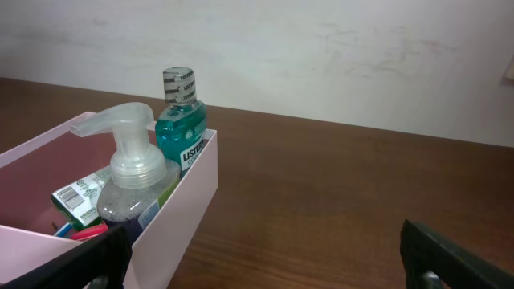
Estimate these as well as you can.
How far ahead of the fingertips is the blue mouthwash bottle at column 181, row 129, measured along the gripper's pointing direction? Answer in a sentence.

Along the gripper's pointing direction, the blue mouthwash bottle at column 181, row 129 lies ahead of the fingertips by 17.7 centimeters.

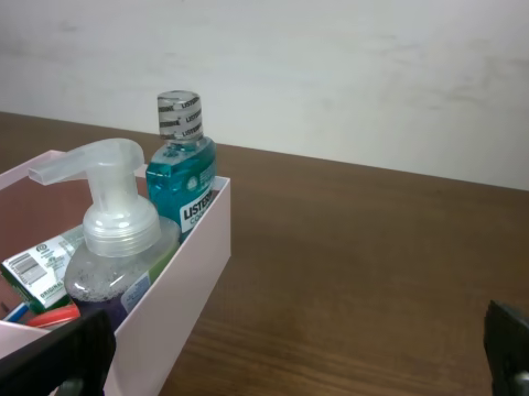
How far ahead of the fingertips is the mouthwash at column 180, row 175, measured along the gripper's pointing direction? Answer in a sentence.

Along the gripper's pointing direction, the mouthwash at column 180, row 175 lies ahead of the fingertips by 17.5 centimeters.

